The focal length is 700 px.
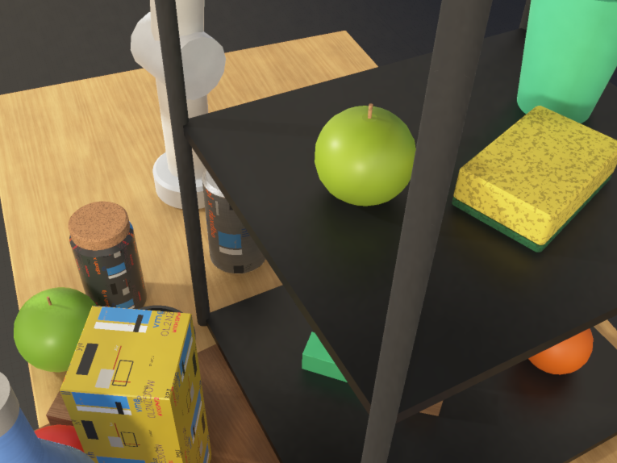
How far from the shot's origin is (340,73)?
108.4 cm

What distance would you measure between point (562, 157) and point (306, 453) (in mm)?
335

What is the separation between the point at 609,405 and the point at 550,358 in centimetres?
7.6

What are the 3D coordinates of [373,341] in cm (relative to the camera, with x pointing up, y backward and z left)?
(-6.4, -40.5, -3.8)

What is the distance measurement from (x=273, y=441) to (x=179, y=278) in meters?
0.231

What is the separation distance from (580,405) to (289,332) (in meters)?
0.290

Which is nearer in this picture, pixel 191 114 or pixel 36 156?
pixel 191 114

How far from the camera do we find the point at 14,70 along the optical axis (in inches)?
94.98

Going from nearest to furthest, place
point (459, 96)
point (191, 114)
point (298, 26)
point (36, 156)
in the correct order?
point (459, 96)
point (191, 114)
point (36, 156)
point (298, 26)

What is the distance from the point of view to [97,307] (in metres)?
0.482

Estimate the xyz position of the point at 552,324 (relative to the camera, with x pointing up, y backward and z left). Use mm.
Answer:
(-56, -418, -146)

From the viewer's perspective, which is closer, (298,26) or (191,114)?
(191,114)

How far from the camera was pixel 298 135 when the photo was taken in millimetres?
543

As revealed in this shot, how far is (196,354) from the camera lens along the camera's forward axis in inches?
20.15

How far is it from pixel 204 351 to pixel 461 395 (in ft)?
0.847

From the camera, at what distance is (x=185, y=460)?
0.502 metres

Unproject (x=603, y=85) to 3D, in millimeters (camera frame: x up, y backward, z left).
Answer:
(113, -541, -230)

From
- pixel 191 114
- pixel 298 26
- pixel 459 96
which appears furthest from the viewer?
pixel 298 26

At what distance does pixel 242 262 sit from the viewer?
76.4 centimetres

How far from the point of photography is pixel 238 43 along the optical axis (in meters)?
2.585

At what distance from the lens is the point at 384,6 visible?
9.294 feet

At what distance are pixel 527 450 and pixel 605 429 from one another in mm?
81
